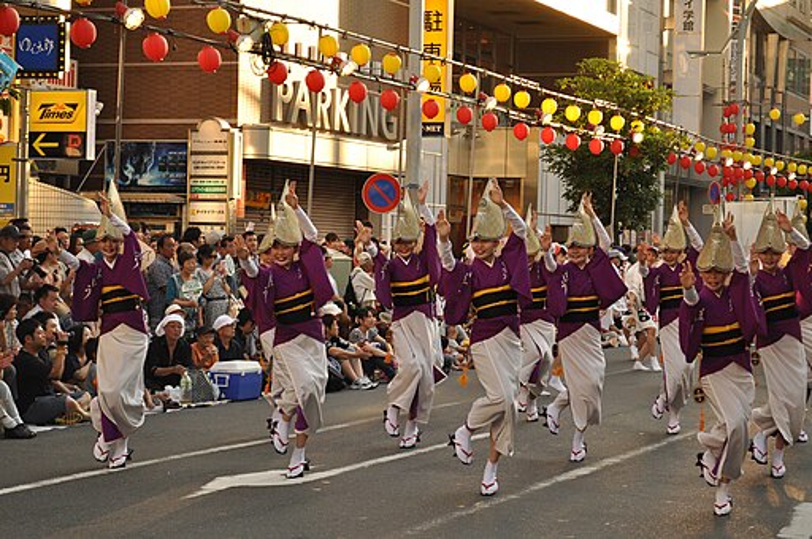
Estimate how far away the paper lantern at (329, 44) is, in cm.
2034.4
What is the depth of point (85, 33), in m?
16.578
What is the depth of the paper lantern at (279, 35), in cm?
1933.6
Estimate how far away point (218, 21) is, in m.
17.750
